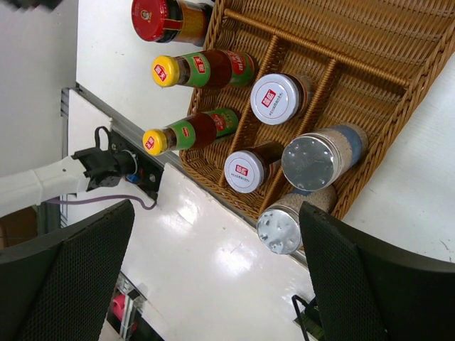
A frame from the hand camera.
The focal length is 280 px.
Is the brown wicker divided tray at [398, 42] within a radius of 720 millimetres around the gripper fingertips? yes
